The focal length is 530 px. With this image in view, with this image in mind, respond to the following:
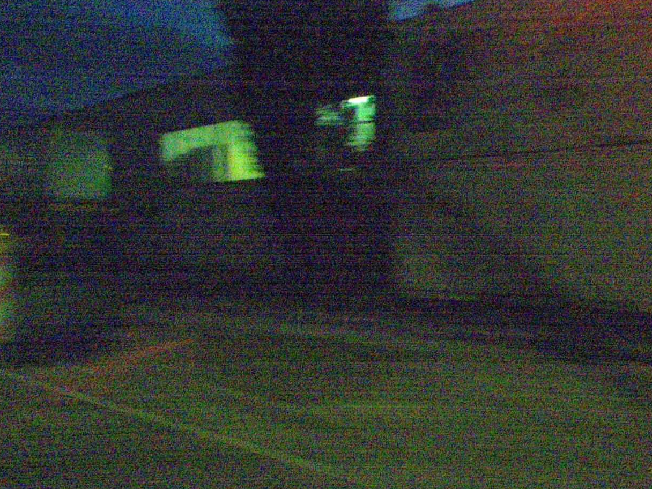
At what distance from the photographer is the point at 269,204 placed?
16500mm

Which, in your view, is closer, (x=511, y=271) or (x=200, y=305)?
(x=511, y=271)

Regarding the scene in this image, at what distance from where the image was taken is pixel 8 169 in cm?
2212

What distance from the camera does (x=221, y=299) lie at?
11.9 meters

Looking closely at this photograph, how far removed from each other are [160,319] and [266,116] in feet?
25.7

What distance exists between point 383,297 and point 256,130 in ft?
24.2

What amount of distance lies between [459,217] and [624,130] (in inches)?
120

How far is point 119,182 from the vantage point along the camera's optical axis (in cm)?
2572

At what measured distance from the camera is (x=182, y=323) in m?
9.30

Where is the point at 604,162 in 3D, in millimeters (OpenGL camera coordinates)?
(4535, 1289, -8295)

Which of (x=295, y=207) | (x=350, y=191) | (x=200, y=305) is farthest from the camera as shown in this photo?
(x=350, y=191)

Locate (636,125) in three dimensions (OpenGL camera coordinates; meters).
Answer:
(4.91, 1.81, -8.01)

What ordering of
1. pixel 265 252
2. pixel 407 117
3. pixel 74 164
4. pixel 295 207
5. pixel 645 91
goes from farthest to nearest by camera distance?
pixel 74 164 > pixel 265 252 > pixel 295 207 > pixel 407 117 > pixel 645 91

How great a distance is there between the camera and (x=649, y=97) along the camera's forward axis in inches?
310

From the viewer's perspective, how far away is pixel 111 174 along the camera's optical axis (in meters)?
26.2

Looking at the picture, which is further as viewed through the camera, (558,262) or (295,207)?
(295,207)

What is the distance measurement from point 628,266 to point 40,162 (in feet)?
67.2

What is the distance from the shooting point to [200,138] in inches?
870

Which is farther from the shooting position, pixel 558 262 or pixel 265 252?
pixel 265 252

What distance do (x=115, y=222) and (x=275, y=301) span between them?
1411 centimetres

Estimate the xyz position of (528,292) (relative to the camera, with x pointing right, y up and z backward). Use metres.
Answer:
(3.56, -0.80, -9.07)

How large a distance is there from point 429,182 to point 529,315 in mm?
2762

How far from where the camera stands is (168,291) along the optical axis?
1302 centimetres
